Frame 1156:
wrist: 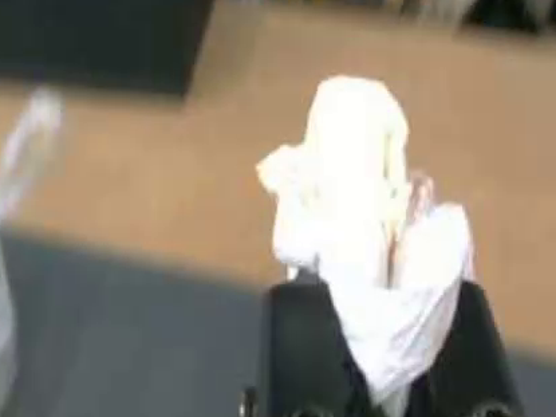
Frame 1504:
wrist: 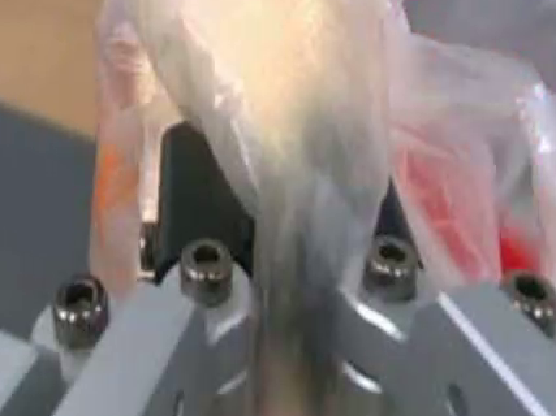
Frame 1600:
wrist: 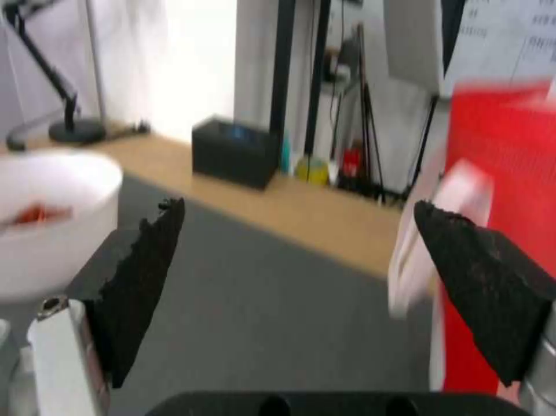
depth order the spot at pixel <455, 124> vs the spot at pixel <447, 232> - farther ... spot at pixel <455, 124>
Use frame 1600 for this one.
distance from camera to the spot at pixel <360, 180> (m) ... 2.56
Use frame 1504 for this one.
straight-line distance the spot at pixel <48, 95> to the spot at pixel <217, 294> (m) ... 0.54
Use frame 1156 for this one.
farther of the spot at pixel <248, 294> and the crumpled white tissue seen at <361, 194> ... spot at pixel <248, 294>
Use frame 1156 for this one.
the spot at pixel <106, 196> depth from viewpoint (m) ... 0.42
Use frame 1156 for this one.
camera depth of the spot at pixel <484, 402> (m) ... 0.10
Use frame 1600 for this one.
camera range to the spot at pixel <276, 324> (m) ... 0.42
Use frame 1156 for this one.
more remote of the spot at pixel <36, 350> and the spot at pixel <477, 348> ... spot at pixel <36, 350>
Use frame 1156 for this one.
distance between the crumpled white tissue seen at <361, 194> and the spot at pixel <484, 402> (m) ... 0.04
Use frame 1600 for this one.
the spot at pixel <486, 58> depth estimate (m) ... 2.38
